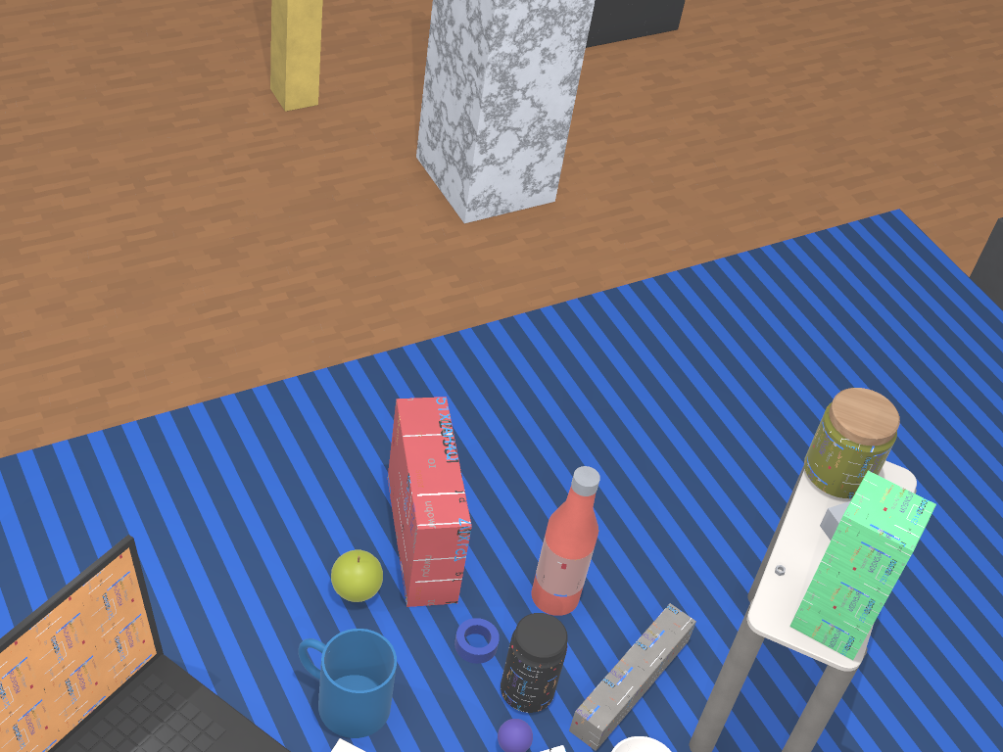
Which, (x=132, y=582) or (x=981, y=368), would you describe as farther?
(x=981, y=368)

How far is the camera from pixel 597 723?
1615mm

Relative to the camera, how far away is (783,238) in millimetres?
3434

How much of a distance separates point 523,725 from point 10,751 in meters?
0.545

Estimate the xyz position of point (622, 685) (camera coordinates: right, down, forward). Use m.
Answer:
(0.139, 0.355, 1.652)

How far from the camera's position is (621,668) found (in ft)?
5.474

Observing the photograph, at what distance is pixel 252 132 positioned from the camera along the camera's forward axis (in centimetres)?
345.4

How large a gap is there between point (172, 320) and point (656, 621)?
1.591 metres

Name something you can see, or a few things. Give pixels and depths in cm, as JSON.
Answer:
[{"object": "box", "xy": [862, 564], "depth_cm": 134.3}]

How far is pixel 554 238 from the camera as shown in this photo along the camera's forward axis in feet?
10.917

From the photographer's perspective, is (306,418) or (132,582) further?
(306,418)

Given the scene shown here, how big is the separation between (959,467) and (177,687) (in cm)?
110.6

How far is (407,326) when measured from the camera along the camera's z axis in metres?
3.067

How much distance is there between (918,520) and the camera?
1324 millimetres

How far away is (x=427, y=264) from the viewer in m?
3.209

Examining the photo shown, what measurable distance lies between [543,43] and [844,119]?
44.31 inches

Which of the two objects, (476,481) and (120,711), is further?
(476,481)

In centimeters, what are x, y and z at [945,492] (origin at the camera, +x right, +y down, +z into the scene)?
(61.2, 16.0, 198.6)
